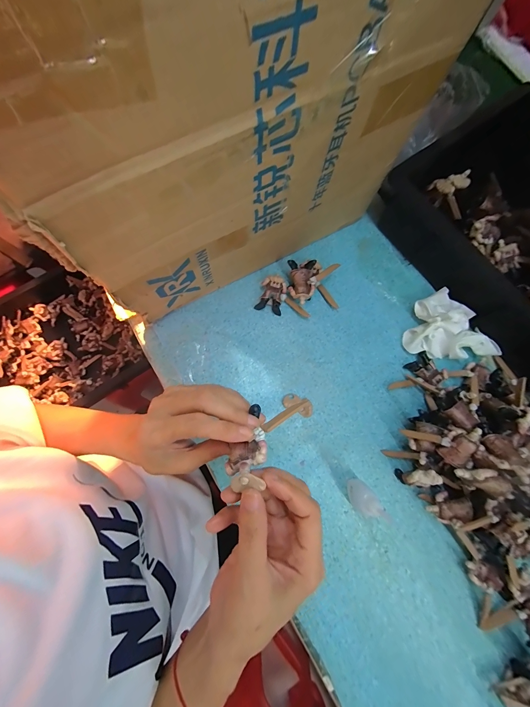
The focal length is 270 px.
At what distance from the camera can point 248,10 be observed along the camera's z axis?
13.4cm

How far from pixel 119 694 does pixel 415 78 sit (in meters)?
0.523

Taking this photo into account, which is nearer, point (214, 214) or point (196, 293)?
point (214, 214)

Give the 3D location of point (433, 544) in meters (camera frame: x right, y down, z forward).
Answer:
(0.214, 0.242, 0.342)

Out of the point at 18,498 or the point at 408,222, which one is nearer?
the point at 18,498

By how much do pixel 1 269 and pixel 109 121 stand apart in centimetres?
66.4

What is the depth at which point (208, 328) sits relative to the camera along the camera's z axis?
0.383 meters

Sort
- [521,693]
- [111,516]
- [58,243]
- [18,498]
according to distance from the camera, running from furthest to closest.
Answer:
[521,693] → [111,516] → [18,498] → [58,243]

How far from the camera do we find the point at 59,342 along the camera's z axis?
0.659 meters

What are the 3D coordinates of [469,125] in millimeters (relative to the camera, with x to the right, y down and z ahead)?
(278, -310, 367)

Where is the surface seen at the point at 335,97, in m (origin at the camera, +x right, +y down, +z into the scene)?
(0.052, -0.189, 0.199)

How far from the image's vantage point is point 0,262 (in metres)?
0.572

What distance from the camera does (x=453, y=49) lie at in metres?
0.219

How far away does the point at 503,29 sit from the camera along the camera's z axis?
0.521m

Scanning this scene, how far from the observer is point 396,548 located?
33.9cm

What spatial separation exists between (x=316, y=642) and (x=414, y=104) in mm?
581

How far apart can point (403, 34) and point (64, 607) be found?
0.440m

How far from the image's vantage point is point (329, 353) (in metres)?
0.385

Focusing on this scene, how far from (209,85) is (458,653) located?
59.6 centimetres

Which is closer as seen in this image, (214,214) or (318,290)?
(214,214)

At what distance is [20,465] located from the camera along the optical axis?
8.90 inches

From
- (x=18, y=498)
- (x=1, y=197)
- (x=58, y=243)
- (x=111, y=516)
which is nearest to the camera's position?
(x=1, y=197)

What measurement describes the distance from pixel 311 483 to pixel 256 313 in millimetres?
243
